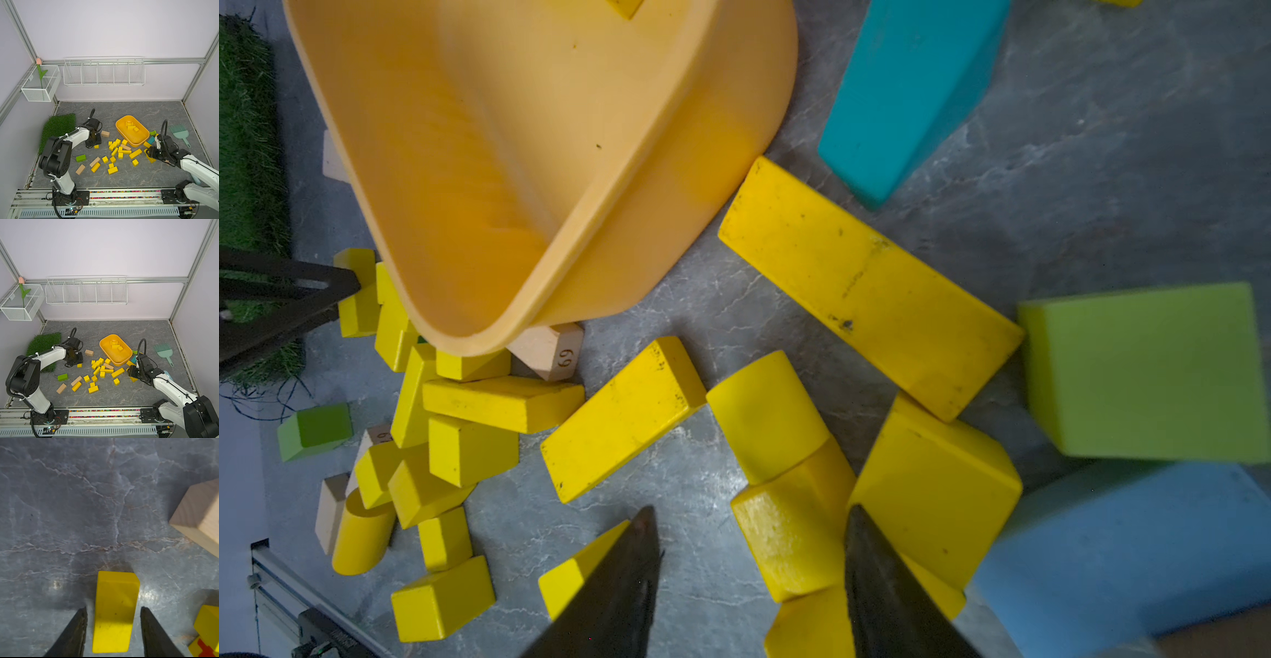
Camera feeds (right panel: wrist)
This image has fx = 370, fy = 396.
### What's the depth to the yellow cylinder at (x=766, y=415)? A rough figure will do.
Roughly 11 cm.

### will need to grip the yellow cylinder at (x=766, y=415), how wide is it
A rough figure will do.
Roughly 3 cm.

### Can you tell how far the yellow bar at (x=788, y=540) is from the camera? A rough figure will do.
Roughly 10 cm.

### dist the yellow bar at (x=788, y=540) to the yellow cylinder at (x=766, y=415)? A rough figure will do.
Roughly 3 cm.

